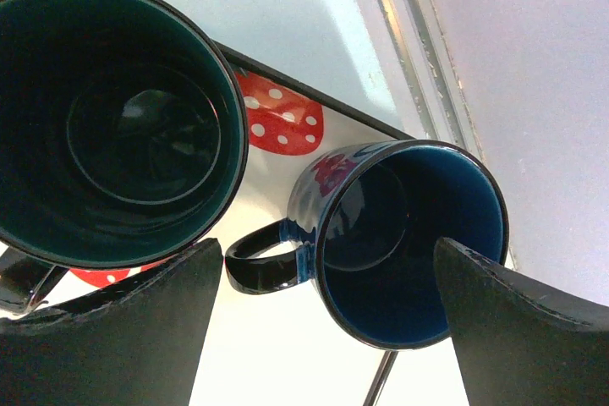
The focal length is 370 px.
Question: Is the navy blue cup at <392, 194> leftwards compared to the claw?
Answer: No.

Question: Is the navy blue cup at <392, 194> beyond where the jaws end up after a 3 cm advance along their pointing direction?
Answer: Yes.

